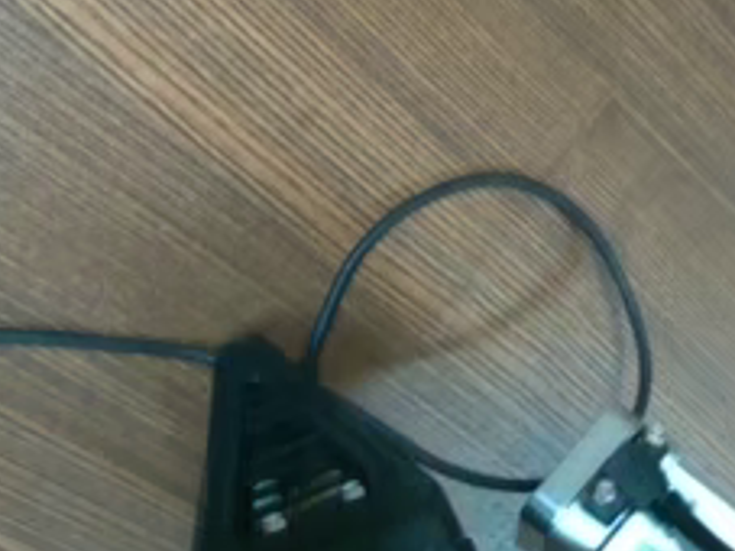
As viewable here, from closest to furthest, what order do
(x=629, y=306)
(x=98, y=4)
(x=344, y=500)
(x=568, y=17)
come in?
(x=344, y=500) < (x=98, y=4) < (x=568, y=17) < (x=629, y=306)

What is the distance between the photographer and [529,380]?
1.162 ft

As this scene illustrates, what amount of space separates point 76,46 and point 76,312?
72mm

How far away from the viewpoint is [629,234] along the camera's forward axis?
0.358 meters

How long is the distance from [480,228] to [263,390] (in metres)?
0.093

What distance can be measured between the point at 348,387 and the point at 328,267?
0.039 m

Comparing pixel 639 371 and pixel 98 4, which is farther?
pixel 639 371

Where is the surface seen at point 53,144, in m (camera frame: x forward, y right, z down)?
(0.283, -0.083, -0.035)

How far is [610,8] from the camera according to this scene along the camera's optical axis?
0.338m

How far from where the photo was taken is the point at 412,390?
1.110ft

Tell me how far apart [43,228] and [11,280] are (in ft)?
0.053

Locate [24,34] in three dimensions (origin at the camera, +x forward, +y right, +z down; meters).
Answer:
(0.275, -0.088, -0.062)

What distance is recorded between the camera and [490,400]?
1.146ft

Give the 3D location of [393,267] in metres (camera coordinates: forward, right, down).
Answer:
(0.327, 0.008, -0.002)

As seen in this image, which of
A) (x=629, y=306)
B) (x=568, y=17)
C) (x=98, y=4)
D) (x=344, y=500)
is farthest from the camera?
(x=629, y=306)

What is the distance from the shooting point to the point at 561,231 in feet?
1.140

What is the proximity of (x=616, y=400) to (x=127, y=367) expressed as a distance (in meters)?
0.172

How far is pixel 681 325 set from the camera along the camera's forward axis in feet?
1.228

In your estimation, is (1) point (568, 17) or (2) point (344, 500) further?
(1) point (568, 17)

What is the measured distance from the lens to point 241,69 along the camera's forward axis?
0.978ft

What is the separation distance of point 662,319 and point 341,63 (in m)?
0.150

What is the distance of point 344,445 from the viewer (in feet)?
0.870

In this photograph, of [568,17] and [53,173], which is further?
[568,17]
